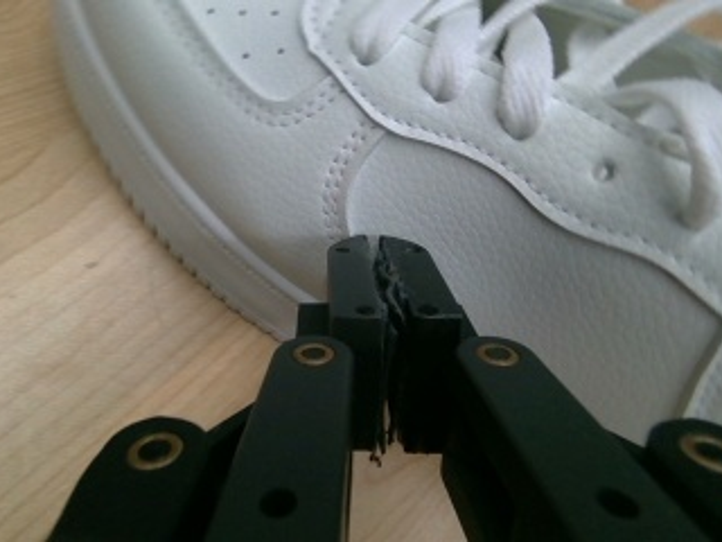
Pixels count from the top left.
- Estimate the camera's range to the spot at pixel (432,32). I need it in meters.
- 0.111 m.
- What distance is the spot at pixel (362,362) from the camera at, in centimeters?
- The depth is 7.9 cm.
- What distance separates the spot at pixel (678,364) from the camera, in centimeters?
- 10.1 cm from the camera.
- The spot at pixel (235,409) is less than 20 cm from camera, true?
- yes
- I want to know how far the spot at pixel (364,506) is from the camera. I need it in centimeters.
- The spot at pixel (364,506) sits about 13.7 cm away.
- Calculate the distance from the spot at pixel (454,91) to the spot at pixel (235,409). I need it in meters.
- roughly 0.096 m
